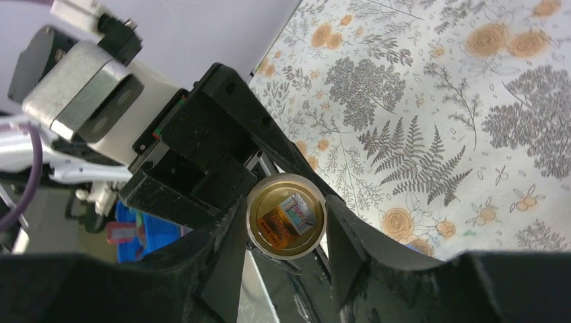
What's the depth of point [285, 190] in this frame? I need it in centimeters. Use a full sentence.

Point [285, 190] has a depth from the camera of 14.4 centimeters.

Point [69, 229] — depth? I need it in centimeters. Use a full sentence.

Seen from the camera, point [69, 229] lies at a depth of 196.1 centimeters.

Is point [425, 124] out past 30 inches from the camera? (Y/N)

N

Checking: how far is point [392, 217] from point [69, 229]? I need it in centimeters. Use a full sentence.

The real-world distance between point [392, 217] and point [69, 229] is approximately 230.6 centimeters.

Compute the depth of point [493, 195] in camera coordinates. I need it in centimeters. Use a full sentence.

The z-distance from the camera to point [493, 195] is 29.7 centimeters.

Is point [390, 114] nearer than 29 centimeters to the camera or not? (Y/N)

N

